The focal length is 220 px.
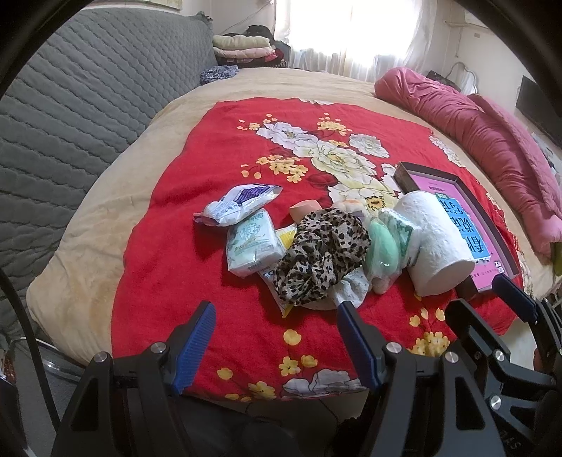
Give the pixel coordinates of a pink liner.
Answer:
[464,225]

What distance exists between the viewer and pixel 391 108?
2.691 feet

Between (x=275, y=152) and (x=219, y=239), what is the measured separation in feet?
0.816

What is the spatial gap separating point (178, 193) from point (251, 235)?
0.170 meters

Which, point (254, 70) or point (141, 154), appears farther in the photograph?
point (254, 70)

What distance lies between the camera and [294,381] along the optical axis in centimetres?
19.9

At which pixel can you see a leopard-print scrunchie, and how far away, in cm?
(320, 257), 20.1 cm

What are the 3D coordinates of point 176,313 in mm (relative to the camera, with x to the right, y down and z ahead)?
(-108, 72, 204)

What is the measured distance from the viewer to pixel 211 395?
0.186m

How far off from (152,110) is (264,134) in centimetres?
50.8

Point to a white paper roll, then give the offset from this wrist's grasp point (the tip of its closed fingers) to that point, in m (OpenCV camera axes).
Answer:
(432, 243), offset (0.182, -0.038, 0.077)

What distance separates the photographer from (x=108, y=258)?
0.237m

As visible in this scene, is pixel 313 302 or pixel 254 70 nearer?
pixel 313 302

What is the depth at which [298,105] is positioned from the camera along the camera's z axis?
59.5 cm

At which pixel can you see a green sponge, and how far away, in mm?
(381, 246), 205 mm

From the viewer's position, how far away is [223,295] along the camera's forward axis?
0.223m

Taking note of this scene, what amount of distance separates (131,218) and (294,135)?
0.404m

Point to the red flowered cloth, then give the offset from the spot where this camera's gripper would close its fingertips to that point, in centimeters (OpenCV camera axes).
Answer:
(169, 267), offset (-12.8, -0.9, 9.9)

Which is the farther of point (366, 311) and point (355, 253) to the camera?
point (366, 311)

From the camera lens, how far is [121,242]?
256mm

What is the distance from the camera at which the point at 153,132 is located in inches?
19.94

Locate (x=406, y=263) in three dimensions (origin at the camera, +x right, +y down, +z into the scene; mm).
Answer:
(155, 22, 228)
